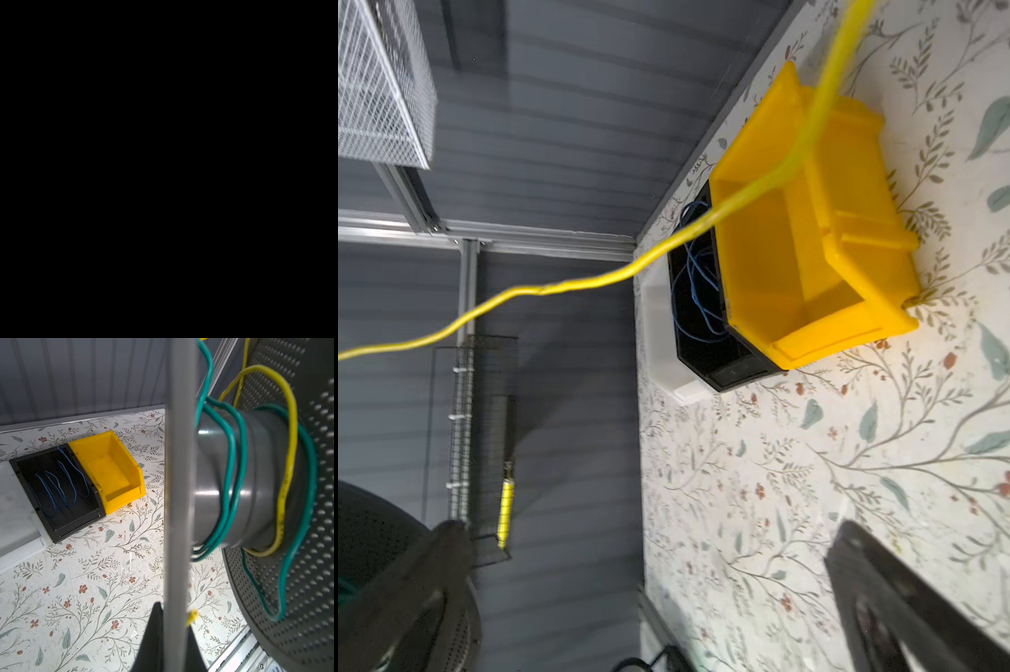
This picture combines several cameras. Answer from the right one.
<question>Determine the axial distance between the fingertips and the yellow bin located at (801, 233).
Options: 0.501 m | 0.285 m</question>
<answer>0.285 m</answer>
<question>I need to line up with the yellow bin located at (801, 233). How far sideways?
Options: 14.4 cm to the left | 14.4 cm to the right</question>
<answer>14.4 cm to the right</answer>
